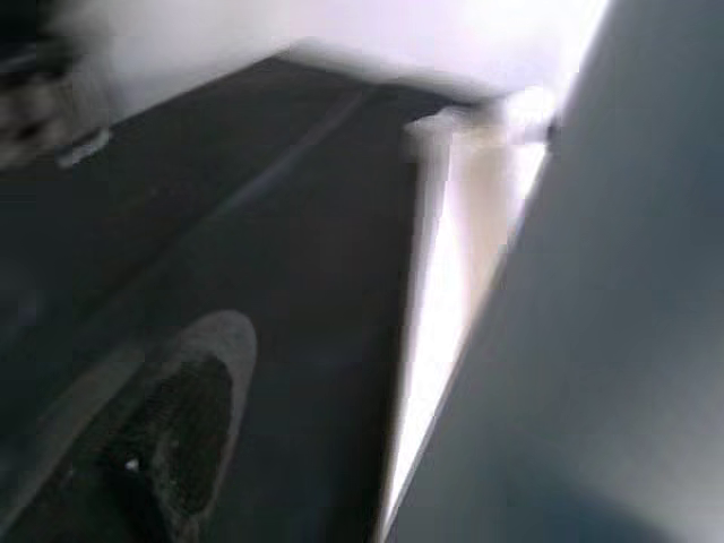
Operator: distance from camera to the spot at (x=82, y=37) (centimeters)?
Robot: about 85.2 cm
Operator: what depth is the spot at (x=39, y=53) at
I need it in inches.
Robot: about 33.8 in
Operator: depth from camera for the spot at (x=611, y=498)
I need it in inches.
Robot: about 3.4 in
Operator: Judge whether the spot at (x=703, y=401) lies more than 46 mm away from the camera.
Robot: yes
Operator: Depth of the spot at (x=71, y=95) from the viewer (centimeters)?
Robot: about 86.1 cm
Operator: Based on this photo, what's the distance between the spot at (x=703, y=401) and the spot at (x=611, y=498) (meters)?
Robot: about 0.027 m
